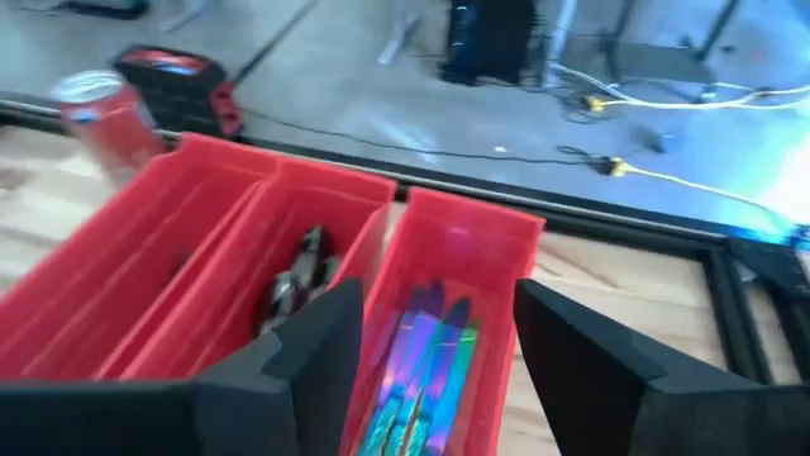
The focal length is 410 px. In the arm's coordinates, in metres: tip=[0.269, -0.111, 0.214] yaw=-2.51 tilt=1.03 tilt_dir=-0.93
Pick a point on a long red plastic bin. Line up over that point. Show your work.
Long red plastic bin: at (465, 241)
Spot straight below the gripper: (422, 452)
Gap right in the image ≈ 0.036 m
Gap up in the image ≈ 0.144 m
Image right, in the arm's axes = (cos(yaw), sin(yaw)) = (cos(-2.51), sin(-2.51)) = (-0.807, -0.590)
Image up, in the arm's axes = (-sin(yaw), cos(yaw)) = (0.590, -0.807)
Move = gap right × image right + gap up × image up = 0.036 × (-0.807, -0.590) + 0.144 × (0.590, -0.807) = (0.056, -0.137) m
New position = tip + move = (0.269, -0.111) + (0.056, -0.137) = (0.325, -0.248) m
Distance to move = √(0.056² + (-0.137)²) = 0.148 m
Already lined up (within 0.02 m)? 0.148 ≥ 0.02, so no
